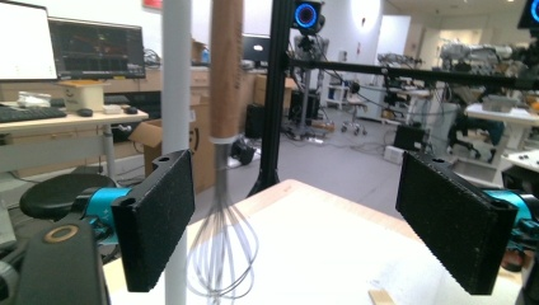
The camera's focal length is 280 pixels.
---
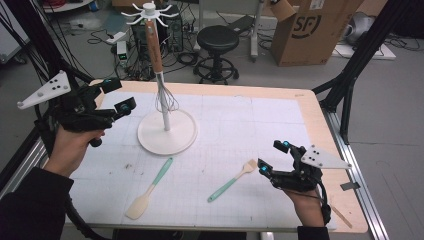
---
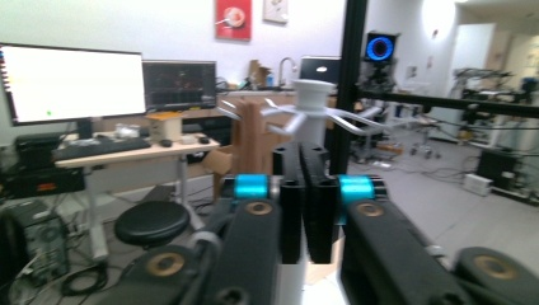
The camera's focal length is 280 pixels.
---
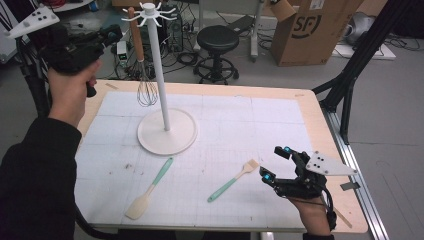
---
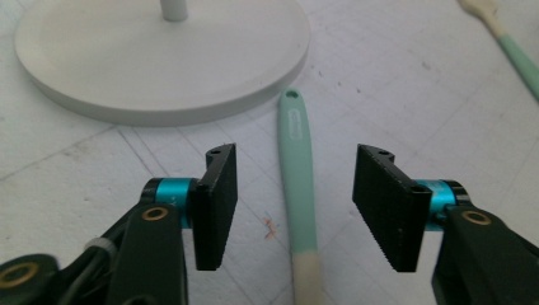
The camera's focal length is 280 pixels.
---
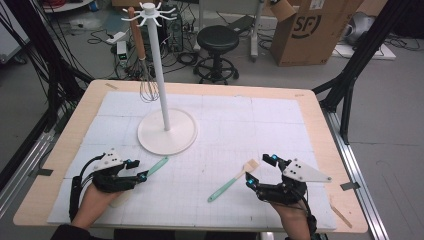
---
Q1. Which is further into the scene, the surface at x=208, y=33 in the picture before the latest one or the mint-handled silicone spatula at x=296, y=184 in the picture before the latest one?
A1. the surface at x=208, y=33 in the picture before the latest one

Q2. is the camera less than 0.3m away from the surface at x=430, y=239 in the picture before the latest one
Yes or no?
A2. yes

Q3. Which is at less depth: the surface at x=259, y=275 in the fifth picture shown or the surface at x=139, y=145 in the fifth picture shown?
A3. the surface at x=259, y=275 in the fifth picture shown

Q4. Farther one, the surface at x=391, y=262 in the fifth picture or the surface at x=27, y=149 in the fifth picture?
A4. the surface at x=27, y=149 in the fifth picture

